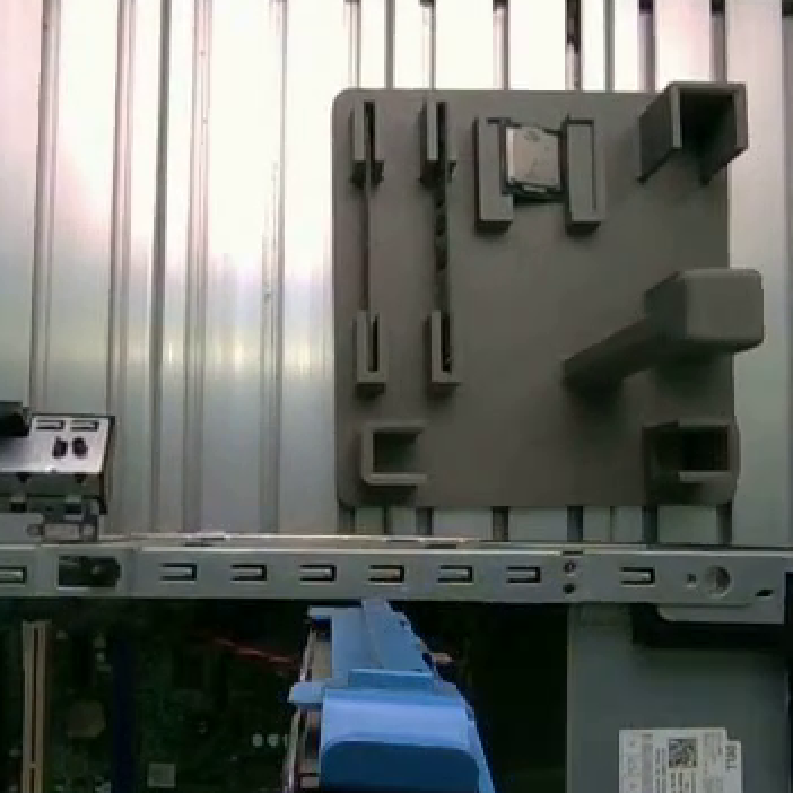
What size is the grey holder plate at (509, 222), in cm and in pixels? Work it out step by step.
Physical span ~ 21.4 cm
Edge pixels: (544, 93), (551, 504)
Span in pixels = sqrt((551 - 544)**2 + (504 - 93)**2) = 411 px
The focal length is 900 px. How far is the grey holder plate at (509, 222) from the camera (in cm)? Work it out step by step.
Depth = focal length * physical span / span in pixels = 900 * 21.4 / 411 = 46.9 cm
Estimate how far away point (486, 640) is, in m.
0.415
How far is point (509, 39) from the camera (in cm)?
47.5
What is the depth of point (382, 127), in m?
0.458
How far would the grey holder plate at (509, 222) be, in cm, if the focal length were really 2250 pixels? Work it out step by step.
Depth = focal length * physical span / span in pixels = 2250 * 21.4 / 411 = 117.2 cm
